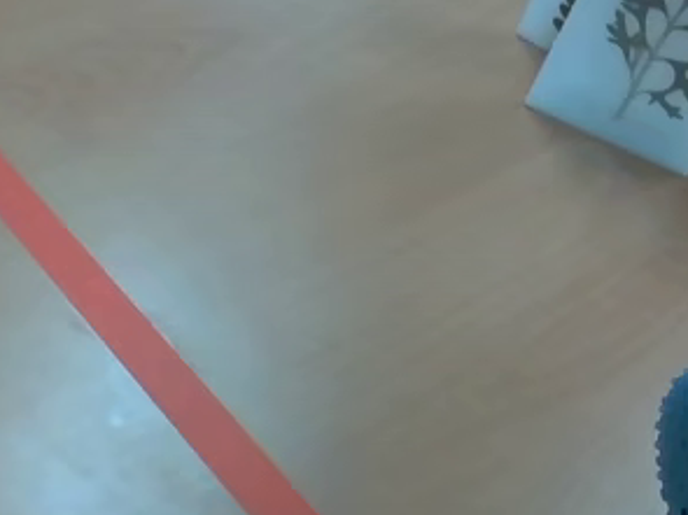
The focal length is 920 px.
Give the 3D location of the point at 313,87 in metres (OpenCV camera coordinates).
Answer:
(-0.015, -0.078, 0.436)

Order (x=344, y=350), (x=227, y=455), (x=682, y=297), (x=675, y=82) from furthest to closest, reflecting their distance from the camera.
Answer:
1. (x=675, y=82)
2. (x=682, y=297)
3. (x=344, y=350)
4. (x=227, y=455)

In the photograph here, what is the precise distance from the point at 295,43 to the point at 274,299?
15.8cm

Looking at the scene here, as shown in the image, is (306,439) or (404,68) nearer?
(306,439)

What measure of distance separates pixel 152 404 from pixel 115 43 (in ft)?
0.641

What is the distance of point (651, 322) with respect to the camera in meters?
0.388

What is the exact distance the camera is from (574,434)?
13.44 inches

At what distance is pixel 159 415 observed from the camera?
305 millimetres

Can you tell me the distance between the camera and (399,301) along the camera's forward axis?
364mm

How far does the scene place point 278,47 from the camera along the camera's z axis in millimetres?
449

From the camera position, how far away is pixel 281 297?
1.153 feet

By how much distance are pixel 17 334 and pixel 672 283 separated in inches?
10.61

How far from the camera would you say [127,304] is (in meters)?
0.332

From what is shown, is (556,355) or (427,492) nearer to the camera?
(427,492)

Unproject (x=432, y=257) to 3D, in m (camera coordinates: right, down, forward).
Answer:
(0.035, 0.001, 0.384)

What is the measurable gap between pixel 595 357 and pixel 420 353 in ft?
0.234

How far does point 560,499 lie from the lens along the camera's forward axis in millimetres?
321

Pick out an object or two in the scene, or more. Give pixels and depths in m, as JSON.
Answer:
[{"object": "fern-like card", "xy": [677, 15], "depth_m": 0.433}]
